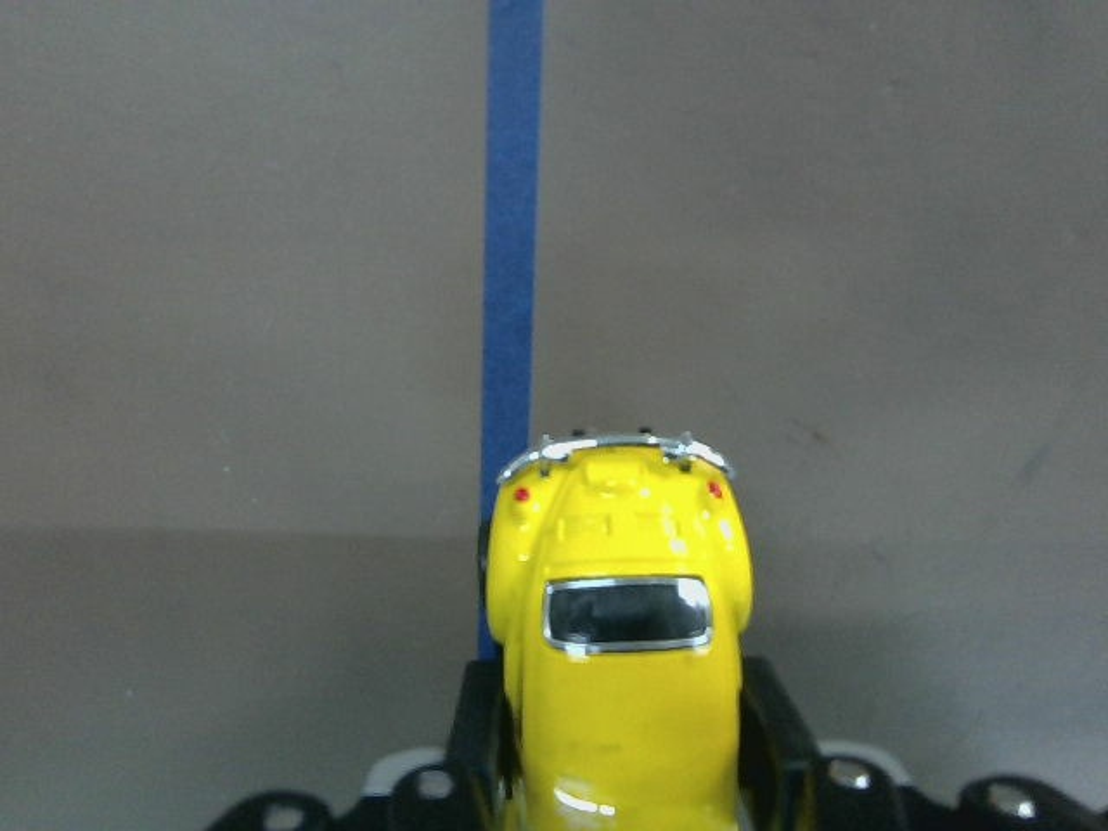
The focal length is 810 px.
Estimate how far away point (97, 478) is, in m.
0.168
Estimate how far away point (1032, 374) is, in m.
0.171
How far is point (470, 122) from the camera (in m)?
0.154
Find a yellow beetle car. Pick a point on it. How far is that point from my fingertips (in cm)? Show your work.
Where the fingertips would meet: at (616, 705), depth ~ 16.0 cm
Yellow beetle car: at (617, 587), depth ~ 13.5 cm
Forward = object depth - fingertip depth = 13.5 - 16.0 = -2.5 cm
Right of the fingertips ~ -0.2 cm
Down from the fingertips ~ -2.9 cm
Straight-line distance = sqrt(forward**2 + right**2 + down**2) = sqrt((-2.5)**2 + (-0.2)**2 + (-2.9)**2) = 3.8 cm
